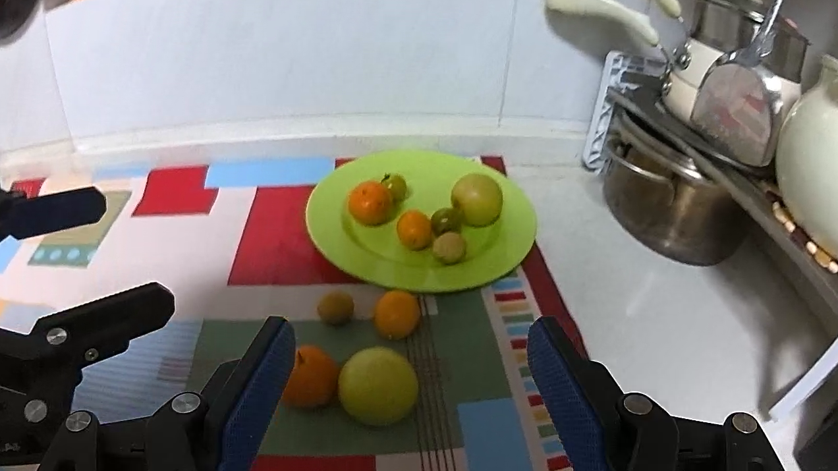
- From one position equally far from both, which of the brownish-green fruit at (x=476, y=193) or the steel pot at (x=685, y=217) would still fit entirely in the frame at a tighter zoom? Answer in JSON.
- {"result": "the brownish-green fruit"}
- If your backpack had only a little room left, which would be easier to squeeze in: the brownish-green fruit at (x=476, y=193) or the steel pot at (x=685, y=217)? Answer in JSON.
- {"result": "the brownish-green fruit"}
